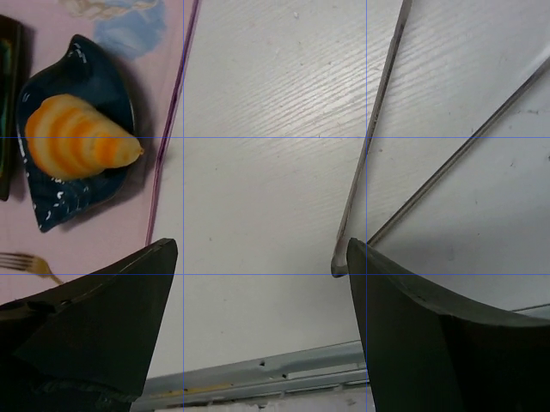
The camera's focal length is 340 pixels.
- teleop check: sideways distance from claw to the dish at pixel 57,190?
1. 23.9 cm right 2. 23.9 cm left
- 2.
